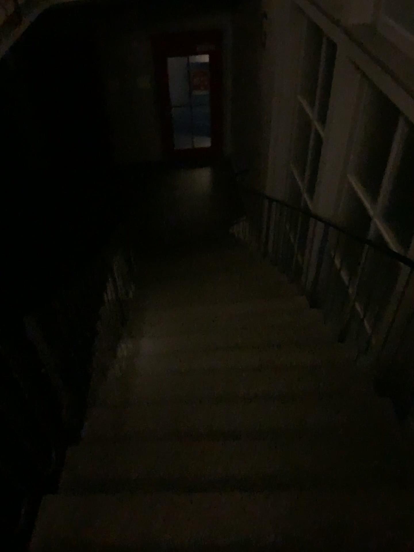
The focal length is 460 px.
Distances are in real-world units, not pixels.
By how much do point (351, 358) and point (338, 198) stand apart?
62.0 inches

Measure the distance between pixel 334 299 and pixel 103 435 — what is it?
1931 millimetres

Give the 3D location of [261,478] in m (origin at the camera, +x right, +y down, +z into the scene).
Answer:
(0.23, 0.88, 1.96)

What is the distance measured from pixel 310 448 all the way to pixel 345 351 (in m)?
1.05

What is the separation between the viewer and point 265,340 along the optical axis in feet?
11.1

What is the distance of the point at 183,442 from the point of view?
2.20 meters

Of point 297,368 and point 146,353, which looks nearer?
point 297,368

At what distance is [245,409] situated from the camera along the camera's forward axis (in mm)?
2471

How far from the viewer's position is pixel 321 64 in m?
4.25

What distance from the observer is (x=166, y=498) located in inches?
71.3

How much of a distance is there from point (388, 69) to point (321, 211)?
163 cm

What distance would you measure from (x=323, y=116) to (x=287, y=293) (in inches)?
67.4

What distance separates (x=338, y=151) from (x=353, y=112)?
344mm

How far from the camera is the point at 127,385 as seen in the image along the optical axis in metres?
2.78

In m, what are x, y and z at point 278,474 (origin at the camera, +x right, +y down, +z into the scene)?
(0.31, 0.87, 1.98)

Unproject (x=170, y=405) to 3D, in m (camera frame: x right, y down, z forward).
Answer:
(-0.20, 0.74, 2.53)

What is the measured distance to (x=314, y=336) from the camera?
337 cm

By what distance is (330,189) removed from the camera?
4.05m

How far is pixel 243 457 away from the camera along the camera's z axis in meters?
2.09
